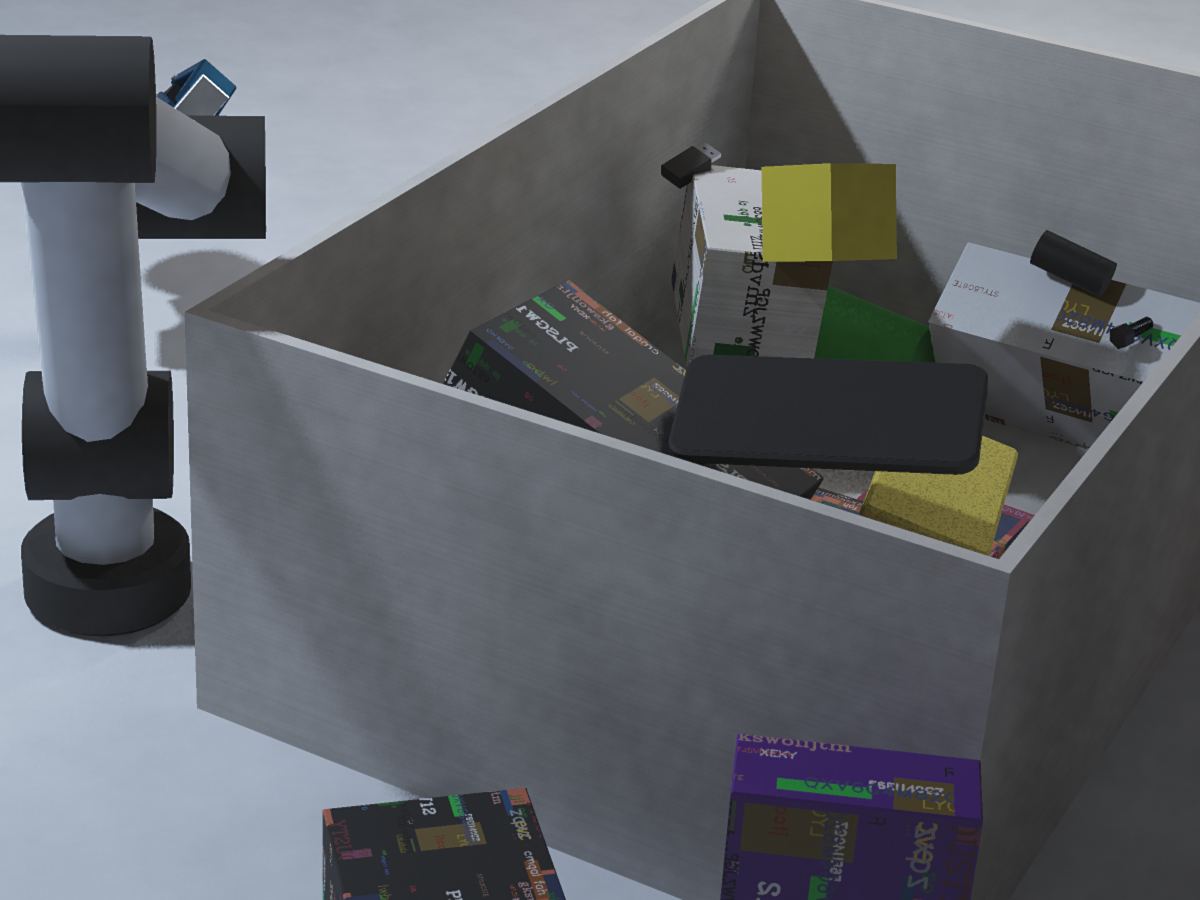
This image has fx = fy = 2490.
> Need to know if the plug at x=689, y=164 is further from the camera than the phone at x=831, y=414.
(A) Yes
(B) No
A
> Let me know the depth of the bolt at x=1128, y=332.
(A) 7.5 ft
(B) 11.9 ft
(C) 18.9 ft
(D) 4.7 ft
D
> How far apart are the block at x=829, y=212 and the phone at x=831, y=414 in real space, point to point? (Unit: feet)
0.6 ft
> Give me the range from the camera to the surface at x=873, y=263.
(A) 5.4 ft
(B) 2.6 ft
A
